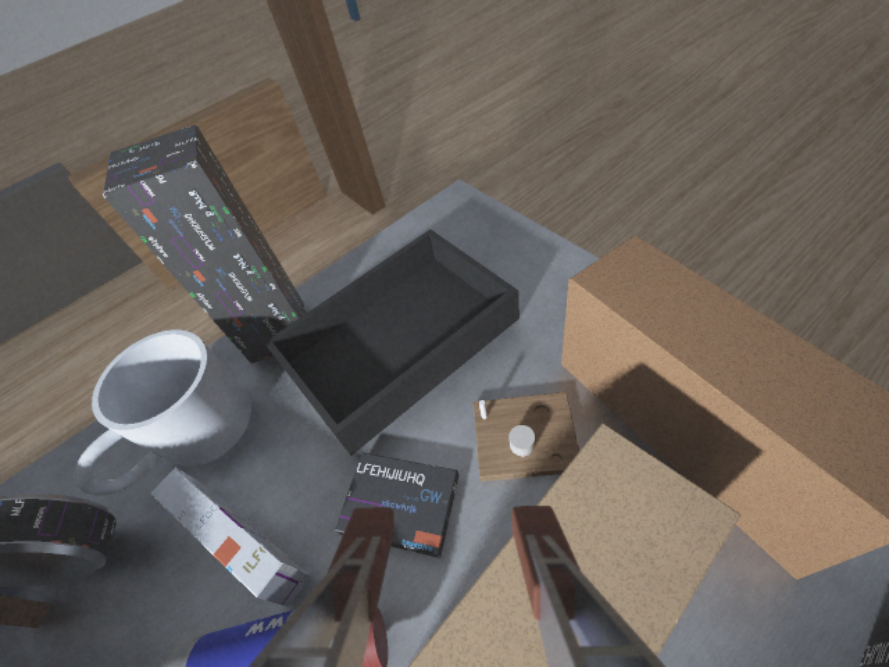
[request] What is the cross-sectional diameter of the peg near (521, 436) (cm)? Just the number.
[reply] 1.8
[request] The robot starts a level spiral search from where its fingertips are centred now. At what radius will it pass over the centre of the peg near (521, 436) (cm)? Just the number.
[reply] 10.8
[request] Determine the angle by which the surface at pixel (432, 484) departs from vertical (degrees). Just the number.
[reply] 90
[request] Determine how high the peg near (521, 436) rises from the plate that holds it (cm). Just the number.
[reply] 1.3
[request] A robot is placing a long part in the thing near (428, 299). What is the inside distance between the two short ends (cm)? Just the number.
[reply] 17.1
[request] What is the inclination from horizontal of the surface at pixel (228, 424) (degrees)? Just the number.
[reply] 86
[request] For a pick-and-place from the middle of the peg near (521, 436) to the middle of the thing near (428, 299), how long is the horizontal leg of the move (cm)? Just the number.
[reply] 14.4
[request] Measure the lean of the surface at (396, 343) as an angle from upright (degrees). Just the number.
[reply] 90
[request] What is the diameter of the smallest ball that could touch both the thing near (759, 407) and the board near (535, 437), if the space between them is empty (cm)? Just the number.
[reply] 1.7
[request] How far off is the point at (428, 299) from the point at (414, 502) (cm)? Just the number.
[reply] 18.7
